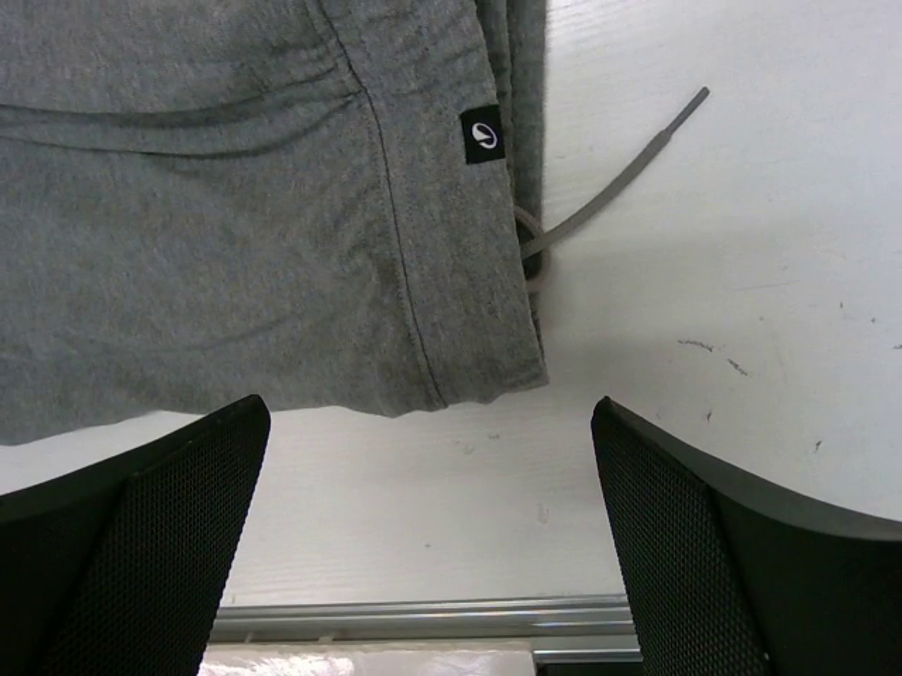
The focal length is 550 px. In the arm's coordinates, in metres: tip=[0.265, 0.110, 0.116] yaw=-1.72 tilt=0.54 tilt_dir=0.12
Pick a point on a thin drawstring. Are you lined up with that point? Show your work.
Thin drawstring: pixel (543, 240)
Spot straight below the gripper: (463, 326)
Error right in the picture: about 0.028 m
Error up in the picture: about 0.028 m
Picture right, in the arm's axes = (cos(yaw), sin(yaw)) = (cos(-1.72), sin(-1.72)) = (-0.149, -0.989)
Picture up, in the arm's axes = (-sin(yaw), cos(yaw)) = (0.989, -0.149)
Move = error right * picture right + error up * picture up = 0.028 * (-0.149, -0.989) + 0.028 * (0.989, -0.149) = (0.024, -0.032) m
Goal = tip + move = (0.265, 0.110) + (0.024, -0.032) = (0.289, 0.078) m
Distance to move = sqrt(0.024^2 + (-0.032)^2) = 0.040 m
Lined up (within 0.02 m)? 0.040 >= 0.02, so no
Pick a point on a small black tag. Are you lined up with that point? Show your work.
Small black tag: pixel (481, 123)
Spot straight below the gripper: (463, 326)
Error right in the picture: about 0.005 m
Error up in the picture: about 0.073 m
Picture right, in the arm's axes = (cos(yaw), sin(yaw)) = (cos(-1.72), sin(-1.72)) = (-0.149, -0.989)
Picture up, in the arm's axes = (-sin(yaw), cos(yaw)) = (0.989, -0.149)
Move = error right * picture right + error up * picture up = 0.005 * (-0.149, -0.989) + 0.073 * (0.989, -0.149) = (0.071, -0.016) m
Goal = tip + move = (0.265, 0.110) + (0.071, -0.016) = (0.336, 0.094) m
Distance to move = sqrt(0.071^2 + (-0.016)^2) = 0.073 m
Lined up (within 0.02 m)? 0.073 >= 0.02, so no
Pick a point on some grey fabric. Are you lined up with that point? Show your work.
Grey fabric: pixel (245, 207)
Spot straight below the gripper: (463, 326)
Error right in the picture: about -0.098 m
Error up in the picture: about 0.040 m
Picture right, in the arm's axes = (cos(yaw), sin(yaw)) = (cos(-1.72), sin(-1.72)) = (-0.149, -0.989)
Picture up, in the arm's axes = (-sin(yaw), cos(yaw)) = (0.989, -0.149)
Move = error right * picture right + error up * picture up = -0.098 * (-0.149, -0.989) + 0.040 * (0.989, -0.149) = (0.054, 0.091) m
Goal = tip + move = (0.265, 0.110) + (0.054, 0.091) = (0.319, 0.201) m
Distance to move = sqrt(0.054^2 + 0.091^2) = 0.106 m
Lined up (within 0.02 m)? 0.106 >= 0.02, so no
